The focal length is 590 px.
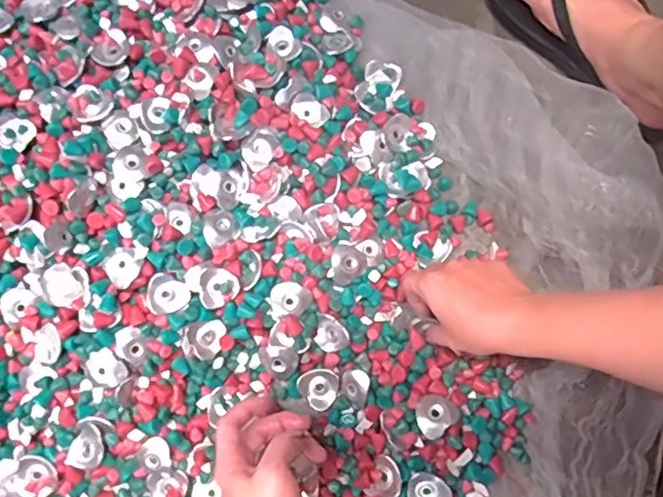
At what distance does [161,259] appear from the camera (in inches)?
20.09

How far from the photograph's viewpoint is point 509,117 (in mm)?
499

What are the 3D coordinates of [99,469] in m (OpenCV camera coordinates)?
(-0.199, 0.190, 0.509)

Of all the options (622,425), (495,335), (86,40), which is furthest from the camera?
(86,40)

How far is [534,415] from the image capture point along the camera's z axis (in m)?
0.515

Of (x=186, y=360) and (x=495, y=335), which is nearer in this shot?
(x=495, y=335)

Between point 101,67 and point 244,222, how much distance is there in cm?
19.7

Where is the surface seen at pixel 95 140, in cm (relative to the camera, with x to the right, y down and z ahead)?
(-20.8, -9.5, 52.4)

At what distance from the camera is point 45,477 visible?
0.502 meters

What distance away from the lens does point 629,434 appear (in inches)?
19.28

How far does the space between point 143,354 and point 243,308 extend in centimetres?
9.5

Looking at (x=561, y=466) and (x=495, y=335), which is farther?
(x=561, y=466)

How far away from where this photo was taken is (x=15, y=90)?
0.526 m

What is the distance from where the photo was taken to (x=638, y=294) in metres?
0.362

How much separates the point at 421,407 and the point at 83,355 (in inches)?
11.44

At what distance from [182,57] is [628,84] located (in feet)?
1.313

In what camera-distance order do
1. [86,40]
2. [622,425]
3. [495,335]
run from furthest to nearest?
[86,40]
[622,425]
[495,335]

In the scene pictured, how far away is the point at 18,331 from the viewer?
500 millimetres

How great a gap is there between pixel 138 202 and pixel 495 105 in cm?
32.0

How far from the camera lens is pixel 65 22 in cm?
55.2

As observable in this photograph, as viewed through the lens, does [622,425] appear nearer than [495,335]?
No

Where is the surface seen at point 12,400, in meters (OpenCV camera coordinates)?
(-0.272, 0.129, 0.507)

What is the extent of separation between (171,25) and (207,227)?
200 millimetres
